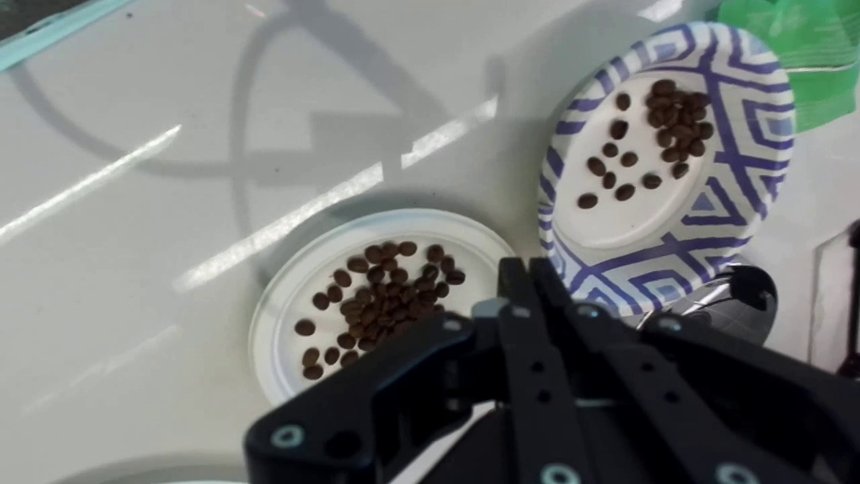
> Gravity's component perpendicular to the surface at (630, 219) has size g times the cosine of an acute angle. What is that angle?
approx. 1 degree
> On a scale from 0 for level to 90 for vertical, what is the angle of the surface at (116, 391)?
approx. 0 degrees
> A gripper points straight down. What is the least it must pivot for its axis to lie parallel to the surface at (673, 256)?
approx. 26 degrees
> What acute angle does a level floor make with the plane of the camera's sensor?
approx. 32 degrees
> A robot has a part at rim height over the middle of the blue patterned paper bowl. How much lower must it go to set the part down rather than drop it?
approx. 3.4 cm
